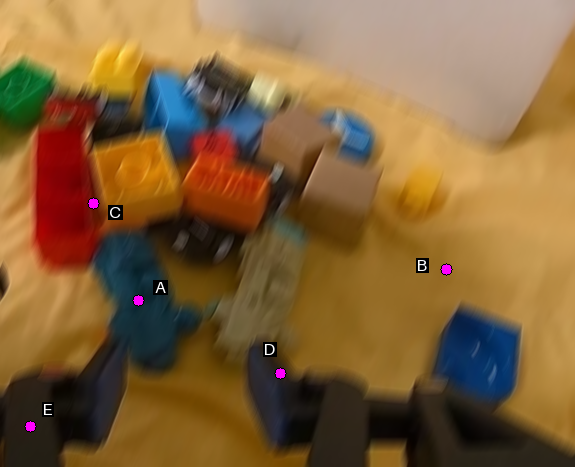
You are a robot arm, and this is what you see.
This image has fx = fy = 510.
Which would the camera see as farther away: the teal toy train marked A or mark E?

teal toy train marked A

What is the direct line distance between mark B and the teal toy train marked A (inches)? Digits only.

5.4

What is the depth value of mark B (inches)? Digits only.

9.0

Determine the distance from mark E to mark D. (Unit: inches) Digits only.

2.2

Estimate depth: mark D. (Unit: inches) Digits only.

4.3

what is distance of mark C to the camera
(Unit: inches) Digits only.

8.0

